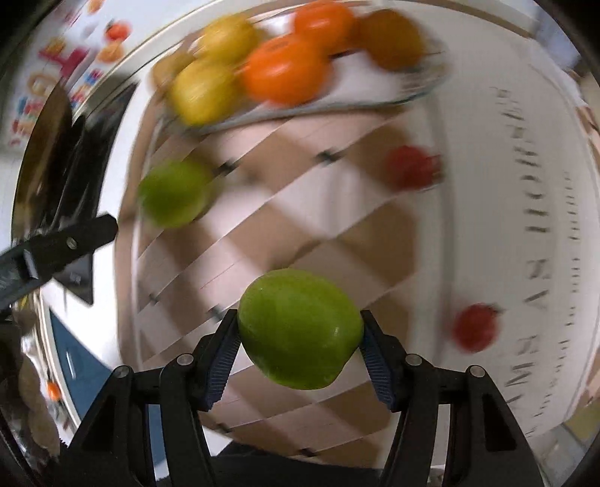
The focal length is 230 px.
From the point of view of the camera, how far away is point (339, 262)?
153 mm

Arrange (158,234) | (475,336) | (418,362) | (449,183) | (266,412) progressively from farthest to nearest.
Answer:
(158,234)
(266,412)
(449,183)
(475,336)
(418,362)

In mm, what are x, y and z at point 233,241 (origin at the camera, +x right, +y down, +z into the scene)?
(-50, -11, 177)

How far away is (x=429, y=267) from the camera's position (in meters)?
0.135

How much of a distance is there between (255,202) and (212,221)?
0.141 ft

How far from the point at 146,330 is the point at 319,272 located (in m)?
0.205

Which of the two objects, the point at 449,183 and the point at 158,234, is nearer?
the point at 449,183

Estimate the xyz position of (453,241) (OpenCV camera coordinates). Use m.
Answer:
(0.104, -0.009, 0.131)

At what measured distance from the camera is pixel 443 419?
12.2cm

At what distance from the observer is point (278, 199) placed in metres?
0.167

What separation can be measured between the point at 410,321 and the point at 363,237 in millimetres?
65

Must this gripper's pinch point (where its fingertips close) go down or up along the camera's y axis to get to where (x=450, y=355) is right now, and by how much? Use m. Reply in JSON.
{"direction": "down", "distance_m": 0.035}

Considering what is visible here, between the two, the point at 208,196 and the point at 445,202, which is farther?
the point at 208,196

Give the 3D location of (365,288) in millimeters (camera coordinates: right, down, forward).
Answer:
(44, 22, 147)

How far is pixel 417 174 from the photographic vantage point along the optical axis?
11.9cm

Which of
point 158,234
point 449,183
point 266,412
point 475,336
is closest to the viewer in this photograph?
point 475,336

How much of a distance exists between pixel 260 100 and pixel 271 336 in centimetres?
15.3

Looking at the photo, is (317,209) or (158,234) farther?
(158,234)

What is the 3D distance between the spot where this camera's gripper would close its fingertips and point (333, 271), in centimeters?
4.2

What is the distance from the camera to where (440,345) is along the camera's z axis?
0.426ft

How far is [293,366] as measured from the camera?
0.088 meters

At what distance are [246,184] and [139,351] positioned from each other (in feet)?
0.765

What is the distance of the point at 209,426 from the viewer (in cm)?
18.3

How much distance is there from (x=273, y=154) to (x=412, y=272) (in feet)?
0.440

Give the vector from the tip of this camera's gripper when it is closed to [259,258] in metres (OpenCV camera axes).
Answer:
(-0.030, -0.033, 0.040)

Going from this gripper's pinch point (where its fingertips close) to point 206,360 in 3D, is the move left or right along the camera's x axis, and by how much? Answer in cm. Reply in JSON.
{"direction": "left", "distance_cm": 3.4}

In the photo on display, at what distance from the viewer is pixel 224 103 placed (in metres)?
0.135
